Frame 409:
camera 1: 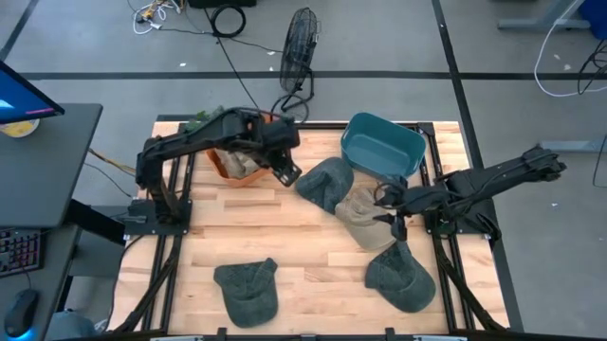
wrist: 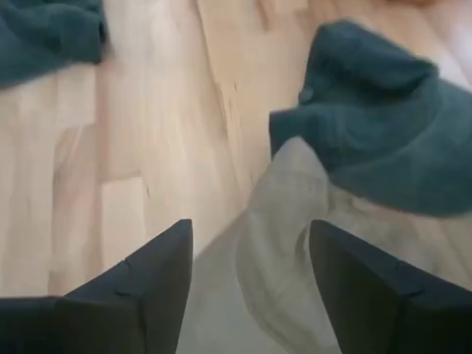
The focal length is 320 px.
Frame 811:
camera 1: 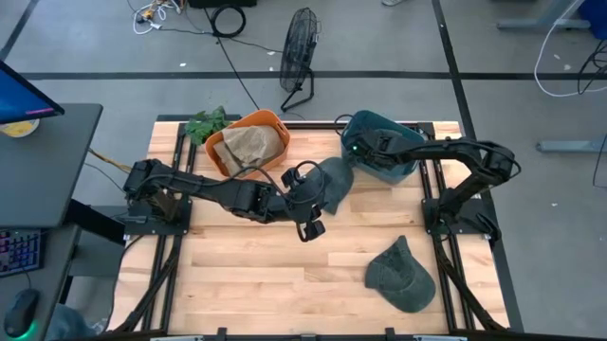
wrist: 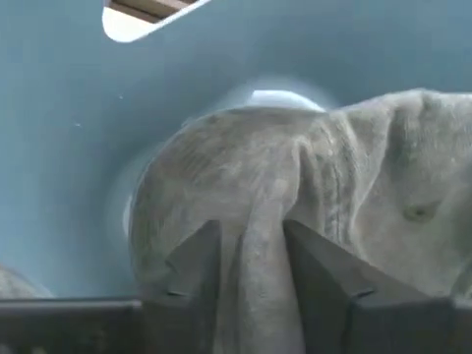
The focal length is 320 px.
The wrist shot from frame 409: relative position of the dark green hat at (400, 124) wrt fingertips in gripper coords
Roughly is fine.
13 cm to the right, 1 cm up, 16 cm forward
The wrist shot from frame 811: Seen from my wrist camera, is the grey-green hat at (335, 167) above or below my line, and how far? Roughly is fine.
2 cm up
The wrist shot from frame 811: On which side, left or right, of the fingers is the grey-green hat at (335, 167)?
right
